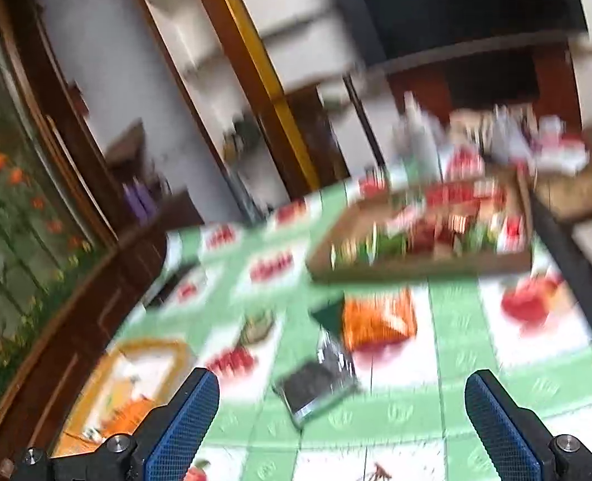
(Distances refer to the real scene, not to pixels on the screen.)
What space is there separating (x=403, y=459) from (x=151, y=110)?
6.783ft

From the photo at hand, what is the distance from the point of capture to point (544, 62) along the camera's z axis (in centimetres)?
128.7

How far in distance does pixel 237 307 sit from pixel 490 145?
1.34 m

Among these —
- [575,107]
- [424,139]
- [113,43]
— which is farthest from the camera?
[113,43]

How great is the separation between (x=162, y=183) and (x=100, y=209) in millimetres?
422

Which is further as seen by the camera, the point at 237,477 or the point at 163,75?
the point at 163,75

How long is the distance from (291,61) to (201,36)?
0.51 meters

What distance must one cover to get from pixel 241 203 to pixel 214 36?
1.27 m

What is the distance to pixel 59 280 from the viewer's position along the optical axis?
1.25 metres

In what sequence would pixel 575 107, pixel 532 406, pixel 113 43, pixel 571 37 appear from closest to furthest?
1. pixel 532 406
2. pixel 571 37
3. pixel 575 107
4. pixel 113 43

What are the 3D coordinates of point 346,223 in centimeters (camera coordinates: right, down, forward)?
(8.5, -2.9, 58.1)

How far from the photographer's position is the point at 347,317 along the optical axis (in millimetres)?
387

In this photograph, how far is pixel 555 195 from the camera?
1.20 meters

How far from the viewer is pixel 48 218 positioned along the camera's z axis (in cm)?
129.4

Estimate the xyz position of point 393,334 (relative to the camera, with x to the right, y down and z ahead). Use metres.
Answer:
(0.104, 0.101, 0.348)

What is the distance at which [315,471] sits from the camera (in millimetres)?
259

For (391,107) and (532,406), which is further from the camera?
(391,107)

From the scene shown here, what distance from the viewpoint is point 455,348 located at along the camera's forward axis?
1.001ft

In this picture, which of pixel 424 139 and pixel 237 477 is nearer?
pixel 237 477

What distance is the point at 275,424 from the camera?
0.33 m

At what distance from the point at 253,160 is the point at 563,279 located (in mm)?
1645

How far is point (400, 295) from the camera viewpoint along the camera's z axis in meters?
0.39

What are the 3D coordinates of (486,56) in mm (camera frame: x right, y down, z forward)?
(908, -961, 1346)
